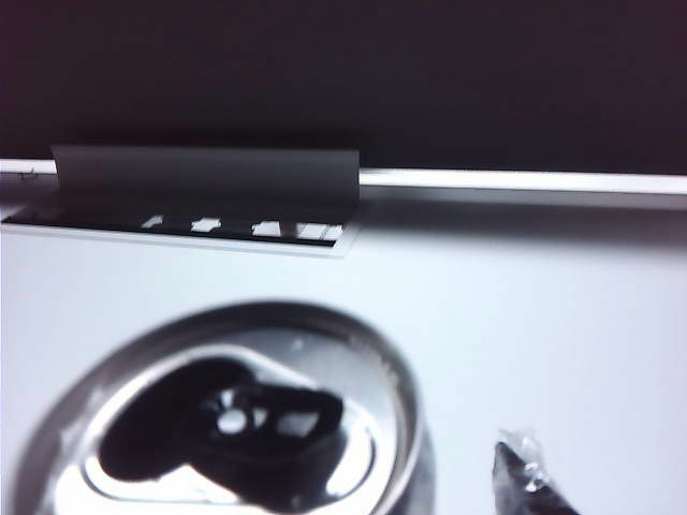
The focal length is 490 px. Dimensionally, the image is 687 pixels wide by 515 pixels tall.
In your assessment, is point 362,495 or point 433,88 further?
point 433,88

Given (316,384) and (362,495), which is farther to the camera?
(316,384)

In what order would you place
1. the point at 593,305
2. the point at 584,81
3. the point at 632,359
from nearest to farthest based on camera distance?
1. the point at 632,359
2. the point at 593,305
3. the point at 584,81

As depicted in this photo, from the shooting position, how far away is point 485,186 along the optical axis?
1.581ft

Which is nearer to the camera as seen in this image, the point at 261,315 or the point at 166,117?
the point at 261,315

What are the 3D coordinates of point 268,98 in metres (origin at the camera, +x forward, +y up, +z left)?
(0.462, 0.149, 0.076)

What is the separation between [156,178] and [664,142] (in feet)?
1.56

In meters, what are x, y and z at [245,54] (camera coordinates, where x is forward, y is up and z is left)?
(0.445, 0.184, 0.095)

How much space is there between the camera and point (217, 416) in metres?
0.26

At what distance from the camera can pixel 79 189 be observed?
1.837ft

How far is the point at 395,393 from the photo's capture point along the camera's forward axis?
258mm

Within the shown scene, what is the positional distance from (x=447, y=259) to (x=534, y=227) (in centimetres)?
8.9

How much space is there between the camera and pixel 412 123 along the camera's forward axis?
436 millimetres

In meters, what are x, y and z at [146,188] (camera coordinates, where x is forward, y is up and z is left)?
(0.530, 0.073, 0.220)

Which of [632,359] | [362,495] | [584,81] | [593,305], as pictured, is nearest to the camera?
[362,495]

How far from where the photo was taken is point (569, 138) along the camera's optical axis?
407 millimetres

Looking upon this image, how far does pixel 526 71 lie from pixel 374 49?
0.12 m

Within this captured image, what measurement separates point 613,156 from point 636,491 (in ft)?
0.95

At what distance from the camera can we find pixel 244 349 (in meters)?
0.30

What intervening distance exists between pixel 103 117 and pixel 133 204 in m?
0.11

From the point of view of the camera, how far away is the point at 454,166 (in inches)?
17.81

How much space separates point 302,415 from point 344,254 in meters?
0.17

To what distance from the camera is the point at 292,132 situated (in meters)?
0.47
